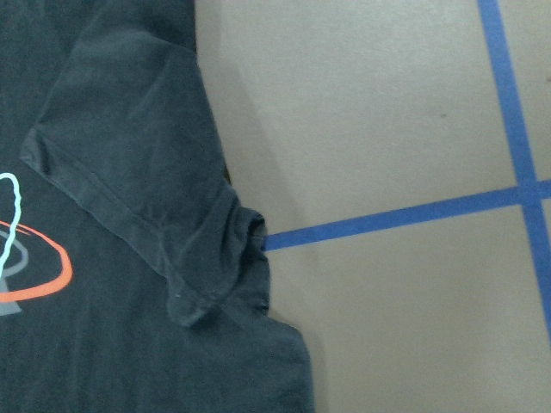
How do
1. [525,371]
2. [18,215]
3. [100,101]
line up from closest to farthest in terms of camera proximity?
1. [525,371]
2. [100,101]
3. [18,215]

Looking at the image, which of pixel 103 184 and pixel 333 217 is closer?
pixel 333 217

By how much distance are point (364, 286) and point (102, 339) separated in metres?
0.182

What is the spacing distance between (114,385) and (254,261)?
5.31 inches

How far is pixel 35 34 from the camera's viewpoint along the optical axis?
293mm

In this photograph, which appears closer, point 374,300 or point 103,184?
point 374,300

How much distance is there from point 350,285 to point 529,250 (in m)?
0.097

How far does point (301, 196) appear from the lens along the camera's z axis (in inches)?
9.61

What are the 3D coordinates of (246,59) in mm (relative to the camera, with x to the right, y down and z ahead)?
(-19, -93, 254)

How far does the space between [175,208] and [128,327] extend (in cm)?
9.4

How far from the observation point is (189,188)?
0.235m

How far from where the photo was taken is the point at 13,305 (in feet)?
0.971

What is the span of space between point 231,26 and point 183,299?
174 millimetres

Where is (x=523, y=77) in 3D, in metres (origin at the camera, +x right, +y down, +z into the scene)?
(0.133, -0.069, 0.214)

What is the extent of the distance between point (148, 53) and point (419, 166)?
0.178m

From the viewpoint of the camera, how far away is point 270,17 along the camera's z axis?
251 millimetres

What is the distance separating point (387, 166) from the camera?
0.232 meters

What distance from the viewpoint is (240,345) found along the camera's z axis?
245 millimetres

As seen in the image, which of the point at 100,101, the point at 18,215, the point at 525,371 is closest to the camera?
the point at 525,371

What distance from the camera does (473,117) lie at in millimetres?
220

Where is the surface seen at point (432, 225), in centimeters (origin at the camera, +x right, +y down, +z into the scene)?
(8.8, 1.2, 22.5)

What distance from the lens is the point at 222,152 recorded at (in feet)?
0.786

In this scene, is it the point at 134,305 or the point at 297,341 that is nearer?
the point at 297,341
